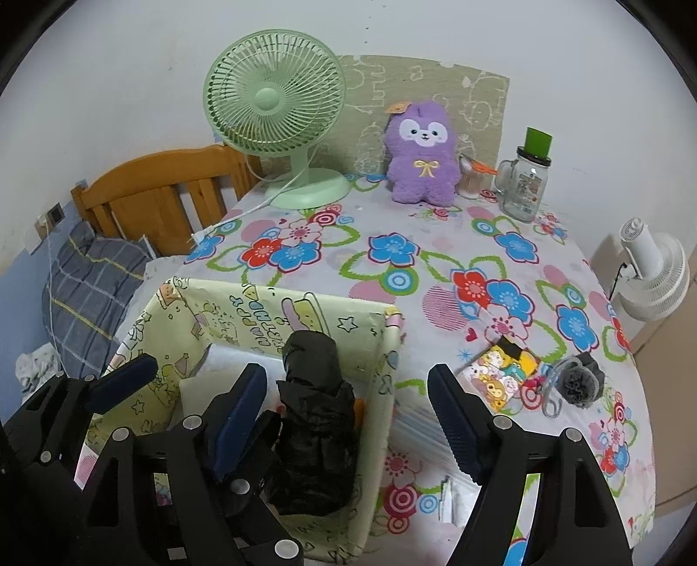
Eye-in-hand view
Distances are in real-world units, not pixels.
need distance pixel column 126, row 303 to pixel column 523, row 169
No need to be exact.
Estimated: 104 cm.
Can you tell how far pixel column 434, row 140 is from the camera? No need to be exact.
It's 41 cm away.
Roughly how much farther back than pixel column 496, row 305 is pixel column 126, row 303? No need to be exact.
The gap is 31 cm.
How much distance separates the camera from pixel column 523, row 169? No need to be exact.
The depth is 37 cm.
camera to pixel column 514, row 163 distance pls
No need to be exact.
About 39 cm from the camera.
How far is pixel column 311, row 249 from me, looking through this camera? No need to be exact.
About 38 cm from the camera.
Give me the range from the camera to pixel column 358, row 271. No need to be exact.
Around 34 cm.
What is the direct line distance between pixel column 496, row 305 and pixel column 514, row 163? No need to be exact.
I get 31 cm.
